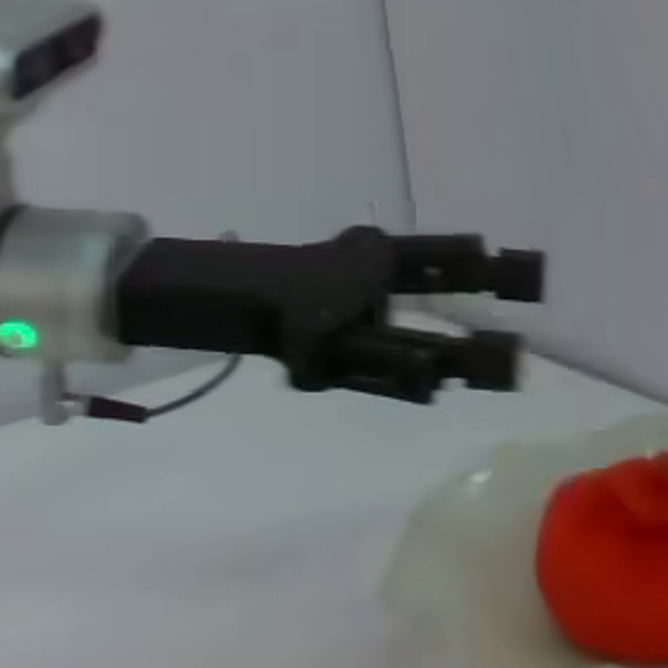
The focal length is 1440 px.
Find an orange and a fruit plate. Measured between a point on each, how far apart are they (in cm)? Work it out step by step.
Orange: pixel (652, 557), depth ≈ 51.0 cm
Fruit plate: pixel (481, 557), depth ≈ 57.8 cm
Offset across the image ≈ 5.6 cm
Depth offset = 57.8 - 51.0 = 6.8 cm
Distance = sqrt(offset across the image^2 + depth offset^2) = sqrt(5.6^2 + 6.8^2) = 8.8 cm
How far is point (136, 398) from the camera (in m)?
0.90
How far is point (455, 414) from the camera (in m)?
0.78
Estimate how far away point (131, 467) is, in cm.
78.0
